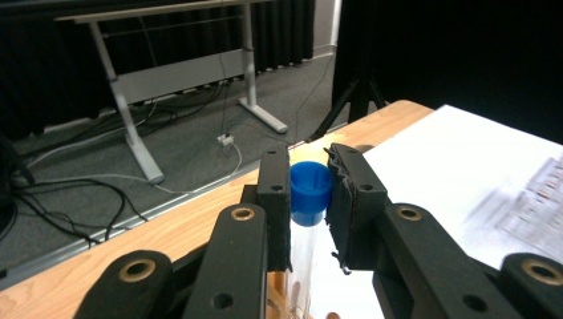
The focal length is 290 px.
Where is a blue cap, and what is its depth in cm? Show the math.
Location: (310, 173)
Opposite edges: (310, 162), (310, 225)
Size in pixels = 225 − 162 = 63 px
True size ≈ 2.1 cm
Depth = focal length × true size ÷ size in pixels = 290 × 2.1 ÷ 63 = 9.7 cm
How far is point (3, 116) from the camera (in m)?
1.522
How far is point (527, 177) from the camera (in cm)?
42.5
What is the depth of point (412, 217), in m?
0.071
